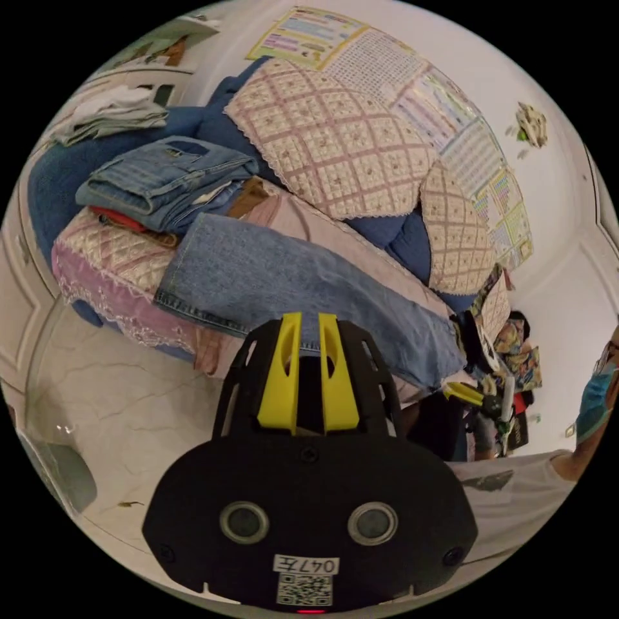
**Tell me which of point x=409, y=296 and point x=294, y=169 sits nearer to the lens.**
Point x=294, y=169

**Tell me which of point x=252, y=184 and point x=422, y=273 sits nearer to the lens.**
Point x=252, y=184

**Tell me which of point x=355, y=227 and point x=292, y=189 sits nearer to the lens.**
Point x=292, y=189

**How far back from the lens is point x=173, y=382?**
Around 94.2 cm

